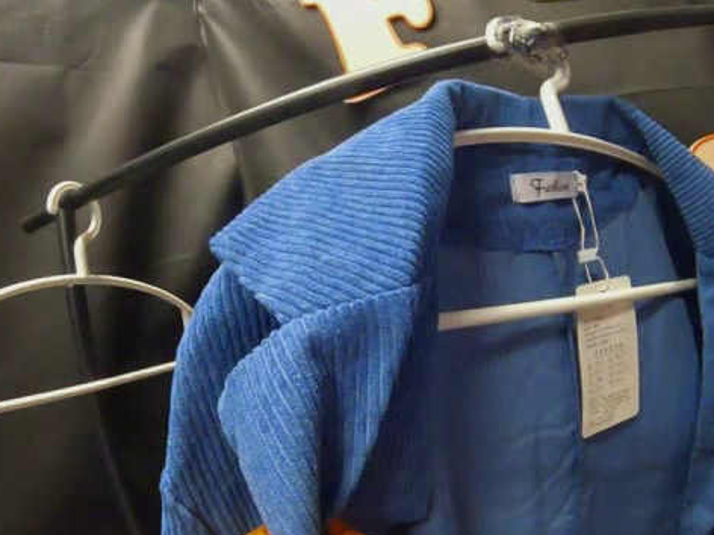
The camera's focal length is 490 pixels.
distance from camera to the point at (x=324, y=74)?
[A] 39.9 centimetres
[B] 73.8 centimetres
[C] 136.4 centimetres
B
Is it the paper tag at (x=607, y=354) or the dark rail at (x=321, y=95) that's closer to the camera?
[A] the paper tag
[B] the dark rail
A
distance camera the point at (x=466, y=61)
[A] 24.5 centimetres
[B] 16.0 centimetres
A
Give me the range from the camera to the point at (x=502, y=71).
[A] 60.2 centimetres
[B] 42.2 centimetres
[C] 29.5 centimetres
[D] 86.0 centimetres
A
camera to the point at (x=487, y=166) distance pls
[A] 87.9 centimetres
[B] 43.3 centimetres
[C] 21.4 centimetres
C
Please determine how far apart the dark rail at (x=321, y=95) and the paper tag at (x=607, y=354) are.
[A] 35.7 centimetres
[B] 14.0 centimetres
[C] 22.3 centimetres
C
Please tell me whether the point at (x=344, y=61) or the point at (x=622, y=106) is farther from the camera.
[A] the point at (x=344, y=61)
[B] the point at (x=622, y=106)
A
Need depth of the point at (x=159, y=12) from the camera.
[A] 153.7 centimetres
[B] 78.0 centimetres
B
